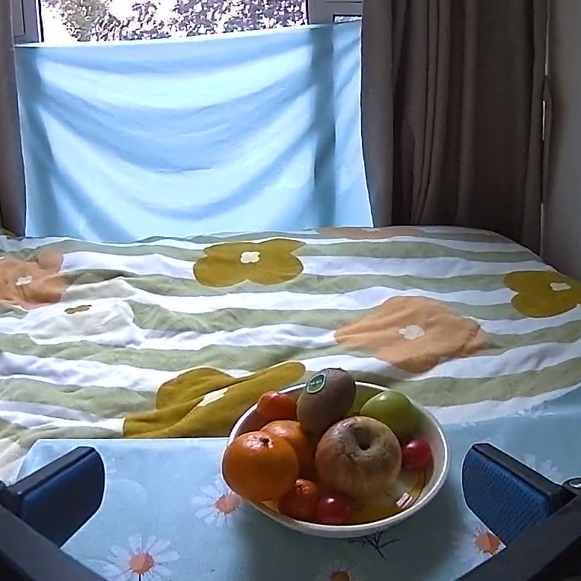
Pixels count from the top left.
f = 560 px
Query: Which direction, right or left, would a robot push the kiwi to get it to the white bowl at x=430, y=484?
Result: right
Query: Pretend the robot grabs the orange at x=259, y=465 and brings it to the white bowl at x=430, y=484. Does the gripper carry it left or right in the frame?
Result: right
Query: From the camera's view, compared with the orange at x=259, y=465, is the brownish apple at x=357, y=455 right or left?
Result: right
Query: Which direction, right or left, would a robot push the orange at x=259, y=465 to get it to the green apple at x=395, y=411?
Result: right
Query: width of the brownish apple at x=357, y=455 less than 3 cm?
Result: no
